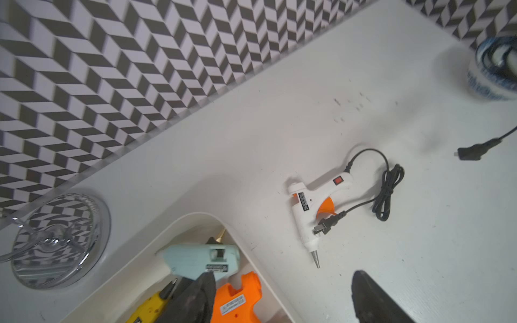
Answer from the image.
(1) Find the left/right offset of the white glue gun relative to the tips of the gripper. Tell me briefly.
Solution: Taken left-right from the claw, the white glue gun is located 7.9 centimeters right.
